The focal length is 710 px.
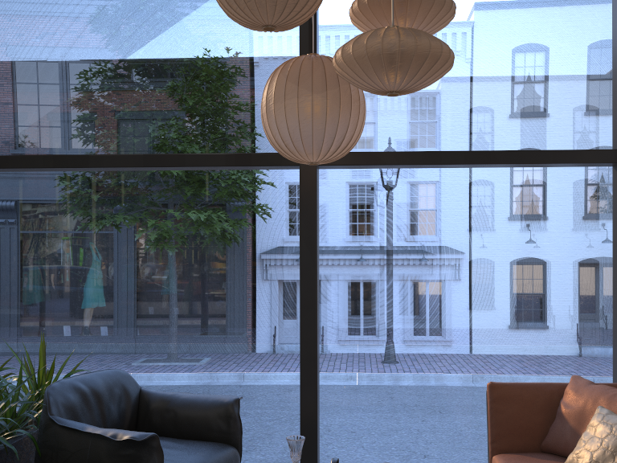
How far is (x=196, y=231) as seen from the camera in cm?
431

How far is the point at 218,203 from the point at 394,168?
1.07 metres

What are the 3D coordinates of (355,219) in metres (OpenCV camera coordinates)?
(0.28, -0.07, 4.24)

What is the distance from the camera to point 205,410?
3.86 meters

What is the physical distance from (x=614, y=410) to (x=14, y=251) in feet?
11.5

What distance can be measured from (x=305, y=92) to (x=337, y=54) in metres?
0.30

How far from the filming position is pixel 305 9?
2.71 meters

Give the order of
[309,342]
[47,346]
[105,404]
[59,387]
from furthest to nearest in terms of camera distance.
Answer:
1. [47,346]
2. [309,342]
3. [105,404]
4. [59,387]

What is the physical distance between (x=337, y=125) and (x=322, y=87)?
168 mm

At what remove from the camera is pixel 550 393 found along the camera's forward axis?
380 cm

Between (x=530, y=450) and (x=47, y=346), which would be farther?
(x=47, y=346)

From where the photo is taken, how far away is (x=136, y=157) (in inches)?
165

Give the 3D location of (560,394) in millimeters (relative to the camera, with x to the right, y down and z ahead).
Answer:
(1362, 879, 3793)

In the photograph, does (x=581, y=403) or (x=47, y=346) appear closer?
(x=581, y=403)

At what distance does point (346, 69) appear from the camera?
2.71 m

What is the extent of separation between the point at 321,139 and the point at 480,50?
169cm

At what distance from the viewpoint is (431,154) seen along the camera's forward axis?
13.4 ft

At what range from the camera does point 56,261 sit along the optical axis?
4364 mm

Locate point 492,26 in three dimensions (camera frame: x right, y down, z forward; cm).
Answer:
(108, -120, 423)

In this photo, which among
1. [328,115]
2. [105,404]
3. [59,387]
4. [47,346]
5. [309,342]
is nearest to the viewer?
[328,115]

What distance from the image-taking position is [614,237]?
409cm

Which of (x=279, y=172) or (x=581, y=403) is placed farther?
(x=279, y=172)

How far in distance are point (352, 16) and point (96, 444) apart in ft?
7.26
